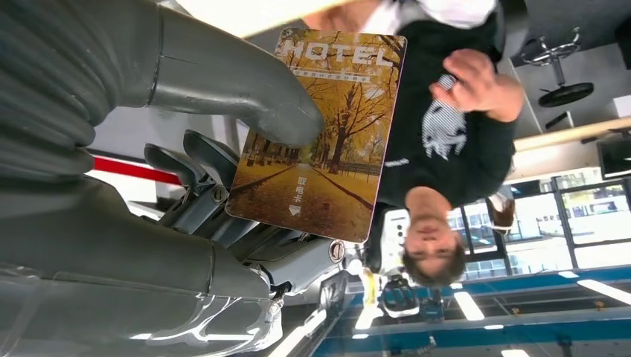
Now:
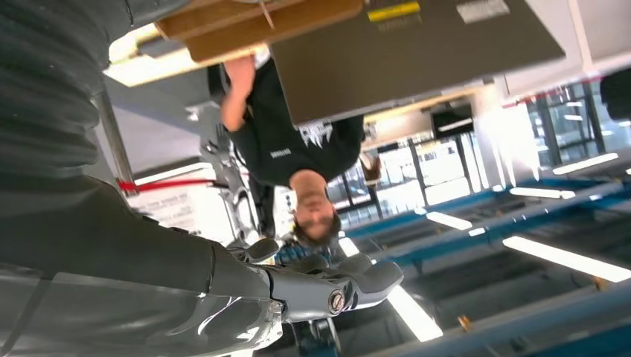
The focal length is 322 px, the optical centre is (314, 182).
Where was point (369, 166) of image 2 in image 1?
[500, 209]
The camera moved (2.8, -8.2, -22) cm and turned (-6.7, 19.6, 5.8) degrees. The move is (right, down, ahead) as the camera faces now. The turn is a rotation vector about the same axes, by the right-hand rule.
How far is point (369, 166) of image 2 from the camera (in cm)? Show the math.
In image 1: (500, 209)
Lens distortion: small
With the camera's turn undone = (500, 209) rotated by (6.7, -19.6, -5.8) degrees = (373, 159)
Disparity in y = 159 - 166 = -7 px, too small to triangulate
Depth ≈ 438.6 cm
